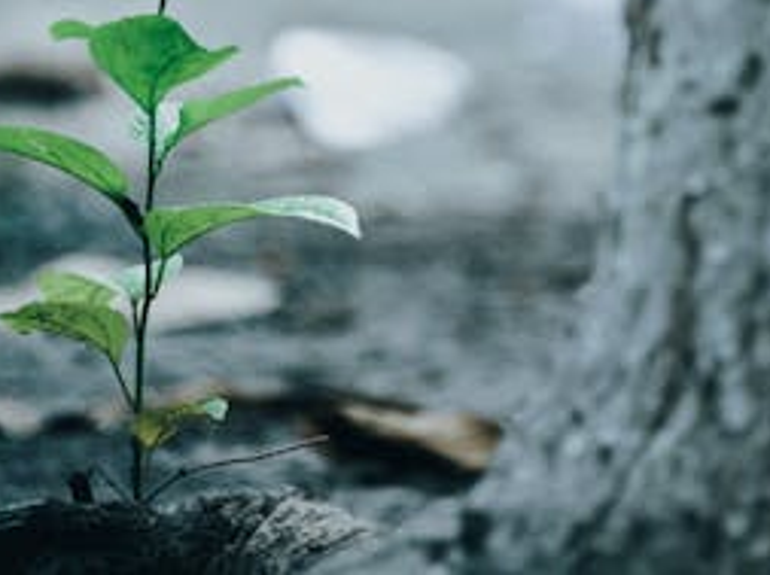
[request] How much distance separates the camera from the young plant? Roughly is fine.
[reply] 750 mm
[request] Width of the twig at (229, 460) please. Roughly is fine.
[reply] 2 mm
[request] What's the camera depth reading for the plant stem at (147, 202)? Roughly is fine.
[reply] 721 mm
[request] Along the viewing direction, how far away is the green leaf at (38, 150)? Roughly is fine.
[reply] 718 mm
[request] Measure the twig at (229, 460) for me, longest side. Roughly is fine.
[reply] 56 mm
